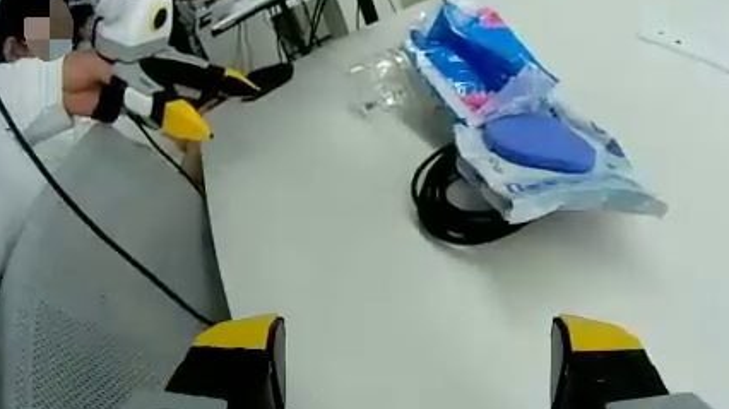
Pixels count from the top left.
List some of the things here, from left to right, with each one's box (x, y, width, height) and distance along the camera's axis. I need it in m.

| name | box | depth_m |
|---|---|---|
| clear plastic wrapper | [347, 48, 71, 67] | 0.401 |
| black coiled cable | [411, 144, 113, 102] | 0.291 |

